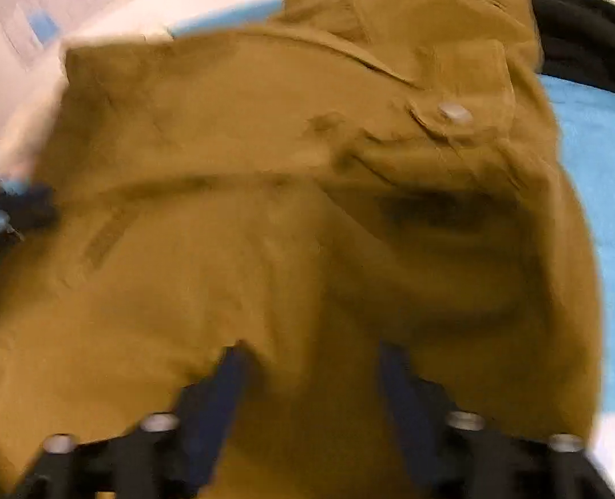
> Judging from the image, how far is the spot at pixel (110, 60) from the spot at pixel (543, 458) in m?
0.402
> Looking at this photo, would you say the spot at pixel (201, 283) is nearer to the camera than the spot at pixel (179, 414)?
Nope.
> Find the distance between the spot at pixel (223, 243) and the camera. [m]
0.151
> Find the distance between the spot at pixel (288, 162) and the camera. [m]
0.164
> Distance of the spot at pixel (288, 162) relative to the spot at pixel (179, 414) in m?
0.123
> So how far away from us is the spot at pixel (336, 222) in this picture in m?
0.144
